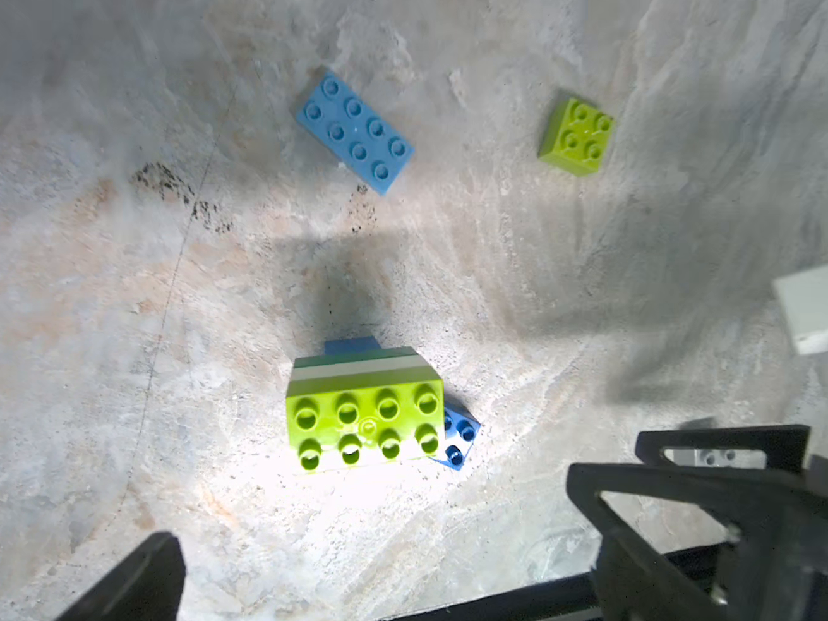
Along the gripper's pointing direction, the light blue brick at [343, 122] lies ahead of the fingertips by 198 mm.
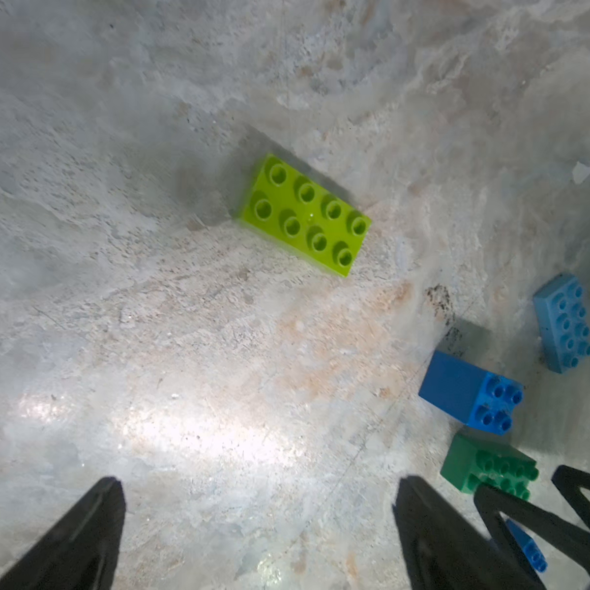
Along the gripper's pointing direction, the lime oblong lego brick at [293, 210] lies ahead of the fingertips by 100 mm.
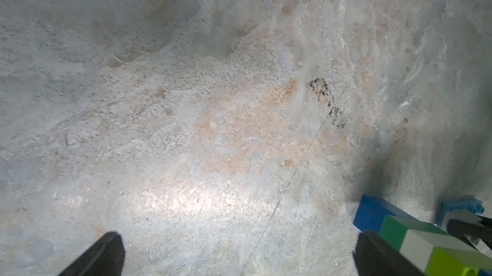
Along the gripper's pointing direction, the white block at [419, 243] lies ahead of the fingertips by 54 mm.
